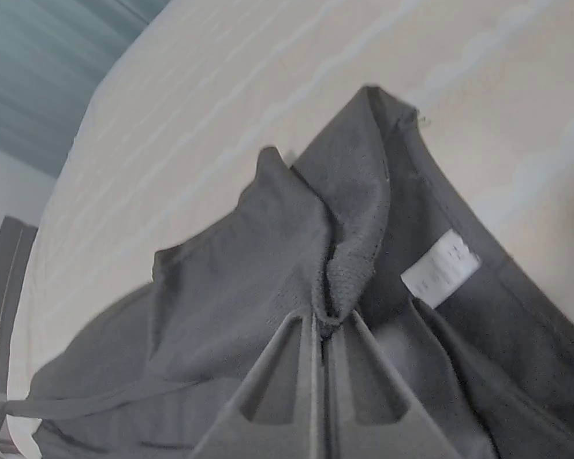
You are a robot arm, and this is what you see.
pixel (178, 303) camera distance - 20.9 cm.
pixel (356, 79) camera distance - 17.7 cm.
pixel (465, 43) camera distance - 13.0 cm.
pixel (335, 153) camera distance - 15.1 cm.
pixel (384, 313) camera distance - 11.7 cm.
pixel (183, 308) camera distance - 20.3 cm.
